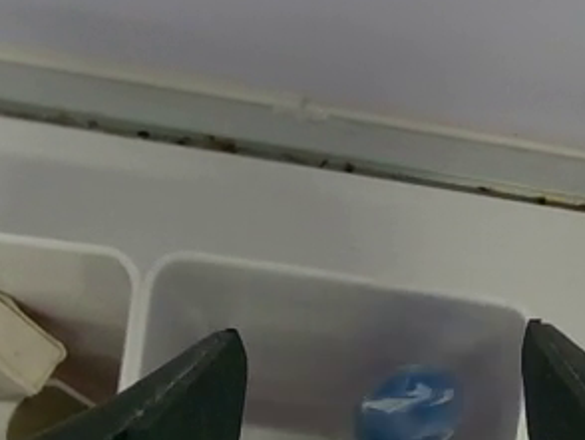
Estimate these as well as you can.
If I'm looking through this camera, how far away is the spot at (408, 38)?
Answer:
about 0.332 m
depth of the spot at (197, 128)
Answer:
about 0.389 m
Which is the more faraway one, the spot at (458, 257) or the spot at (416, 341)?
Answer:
the spot at (458, 257)
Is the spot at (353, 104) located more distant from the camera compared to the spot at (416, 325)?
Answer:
yes
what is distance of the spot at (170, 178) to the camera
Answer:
about 0.359 m
